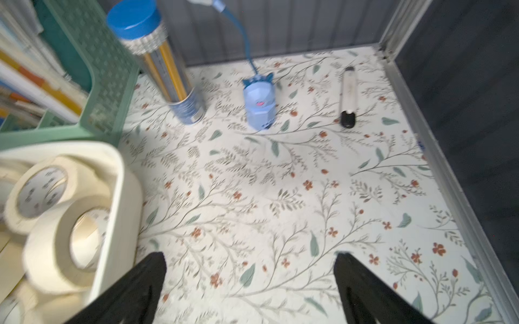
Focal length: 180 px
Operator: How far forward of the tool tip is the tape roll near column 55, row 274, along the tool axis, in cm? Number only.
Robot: 7.2
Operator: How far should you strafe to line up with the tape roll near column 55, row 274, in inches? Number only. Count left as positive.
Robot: 9.3
